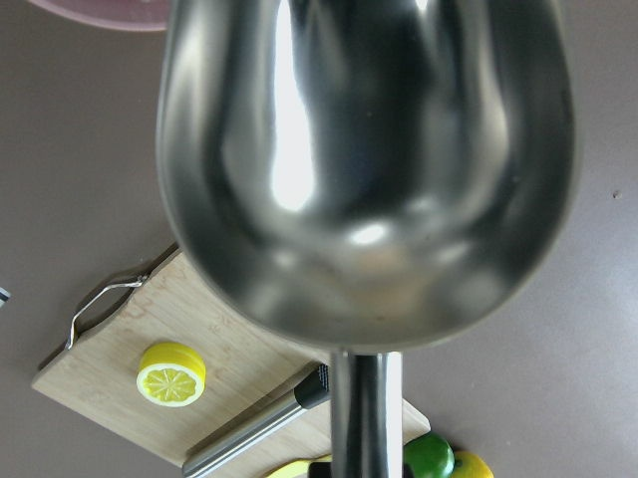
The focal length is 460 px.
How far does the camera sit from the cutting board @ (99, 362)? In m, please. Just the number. 0.420
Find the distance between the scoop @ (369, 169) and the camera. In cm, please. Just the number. 11.4
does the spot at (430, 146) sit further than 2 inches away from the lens yes
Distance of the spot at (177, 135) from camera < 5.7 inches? yes
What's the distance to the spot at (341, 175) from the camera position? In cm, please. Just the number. 11.3
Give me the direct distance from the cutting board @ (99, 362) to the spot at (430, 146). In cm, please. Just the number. 40.4
